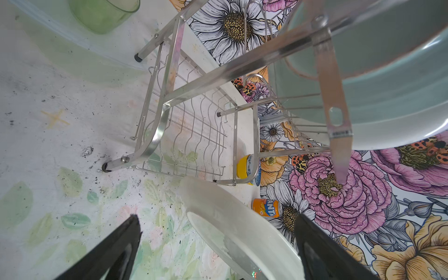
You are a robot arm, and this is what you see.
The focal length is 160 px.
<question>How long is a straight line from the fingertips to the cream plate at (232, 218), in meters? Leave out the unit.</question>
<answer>0.06</answer>
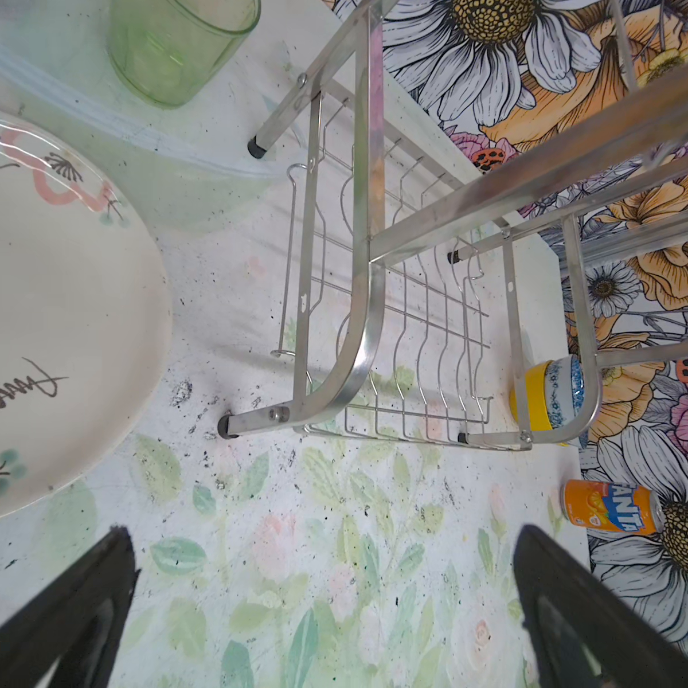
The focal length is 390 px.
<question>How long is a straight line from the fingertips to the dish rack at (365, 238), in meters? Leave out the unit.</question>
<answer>0.13</answer>
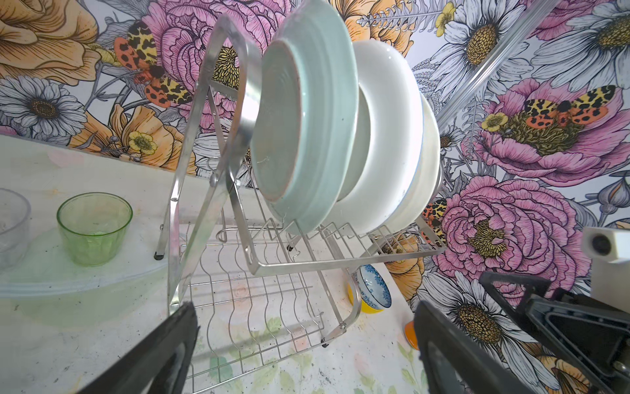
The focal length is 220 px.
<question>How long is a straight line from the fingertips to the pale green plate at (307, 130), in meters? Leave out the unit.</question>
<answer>0.11</answer>
